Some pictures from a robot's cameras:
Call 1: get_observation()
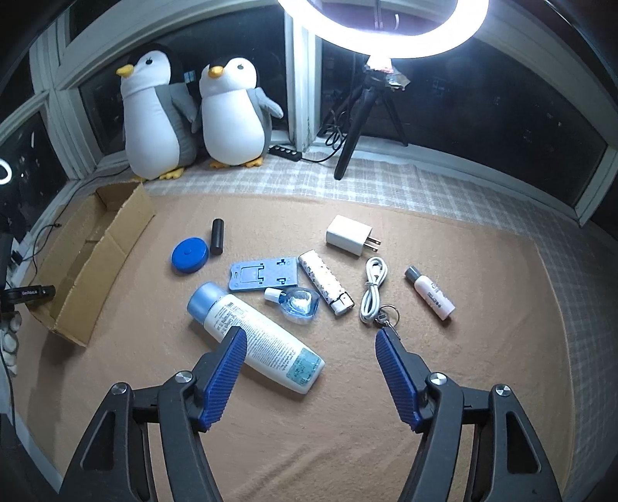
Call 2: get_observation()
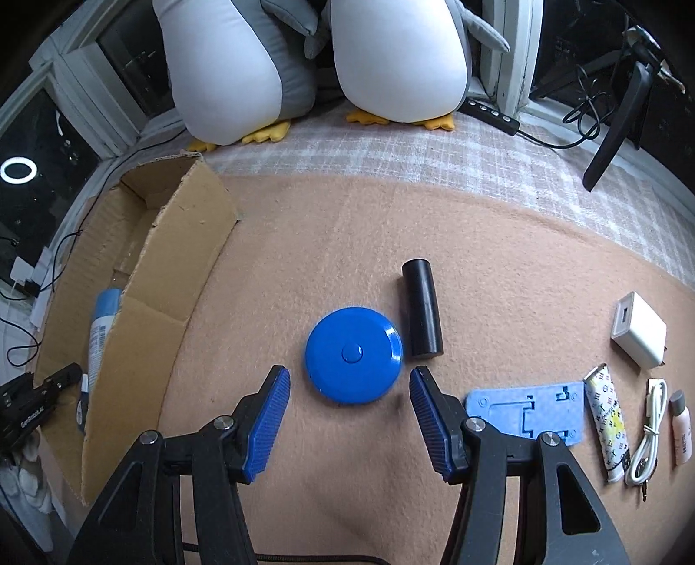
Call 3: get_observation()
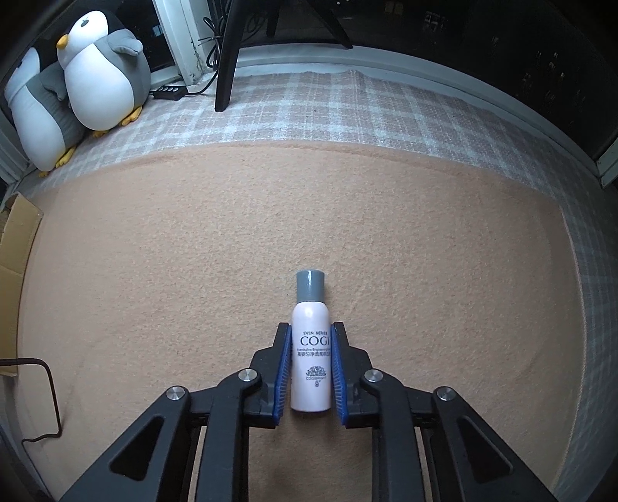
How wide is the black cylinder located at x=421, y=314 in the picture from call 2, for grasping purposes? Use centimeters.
Roughly 1.6 centimeters.
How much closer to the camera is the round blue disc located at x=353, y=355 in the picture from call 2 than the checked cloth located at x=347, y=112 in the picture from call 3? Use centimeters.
6.0 centimeters.
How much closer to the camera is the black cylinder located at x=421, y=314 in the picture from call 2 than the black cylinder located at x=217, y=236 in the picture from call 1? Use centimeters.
15.4 centimeters.
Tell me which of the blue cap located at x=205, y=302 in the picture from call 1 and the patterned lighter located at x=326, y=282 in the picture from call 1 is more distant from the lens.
The patterned lighter.
